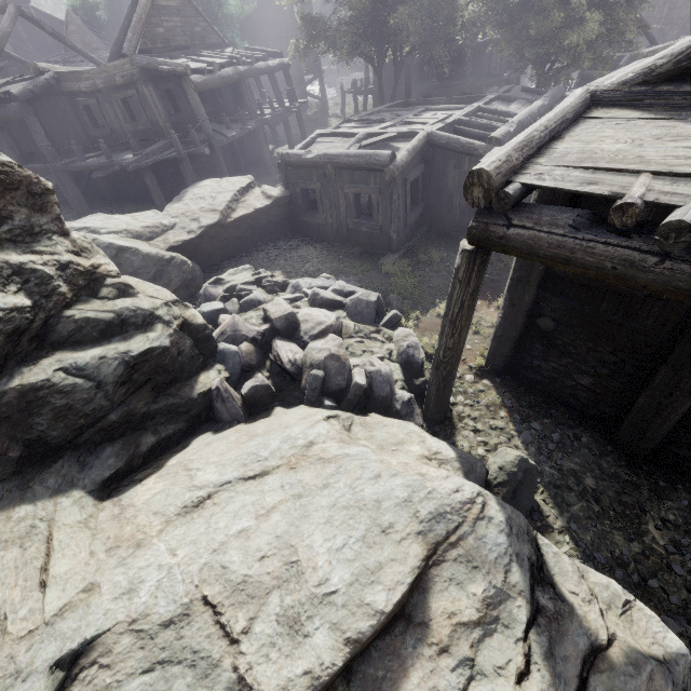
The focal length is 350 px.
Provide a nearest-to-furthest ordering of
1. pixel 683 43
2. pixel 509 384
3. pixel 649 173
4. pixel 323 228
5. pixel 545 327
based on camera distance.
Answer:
pixel 649 173
pixel 683 43
pixel 545 327
pixel 509 384
pixel 323 228

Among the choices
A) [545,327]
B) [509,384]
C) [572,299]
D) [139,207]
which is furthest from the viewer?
[139,207]

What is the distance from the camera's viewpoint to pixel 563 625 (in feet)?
10.9

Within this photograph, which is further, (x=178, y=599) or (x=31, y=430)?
(x=31, y=430)

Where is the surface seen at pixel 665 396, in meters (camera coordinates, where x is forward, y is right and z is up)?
(5.05, 4.68, -0.75)

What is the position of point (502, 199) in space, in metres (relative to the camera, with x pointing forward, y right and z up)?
(3.78, 1.72, 1.60)

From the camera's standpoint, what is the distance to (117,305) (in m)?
5.40

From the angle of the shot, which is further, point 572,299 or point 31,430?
point 572,299

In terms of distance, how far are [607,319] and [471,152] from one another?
775 centimetres

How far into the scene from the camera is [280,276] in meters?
11.4

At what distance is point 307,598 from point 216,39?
26058mm

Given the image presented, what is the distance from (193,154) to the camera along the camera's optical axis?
14.8 m

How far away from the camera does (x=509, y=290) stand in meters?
6.36

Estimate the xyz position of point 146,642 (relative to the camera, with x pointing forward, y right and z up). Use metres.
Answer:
(3.17, -1.83, -2.73)

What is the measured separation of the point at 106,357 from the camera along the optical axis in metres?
4.85

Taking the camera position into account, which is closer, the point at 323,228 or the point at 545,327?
the point at 545,327

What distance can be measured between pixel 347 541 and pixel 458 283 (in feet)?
11.3

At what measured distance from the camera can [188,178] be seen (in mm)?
14445

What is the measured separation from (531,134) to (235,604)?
6.01m

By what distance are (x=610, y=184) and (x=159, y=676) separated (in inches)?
241

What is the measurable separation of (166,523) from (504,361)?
6.49 m

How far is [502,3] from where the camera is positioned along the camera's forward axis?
54.8ft

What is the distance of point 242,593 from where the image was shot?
3385mm
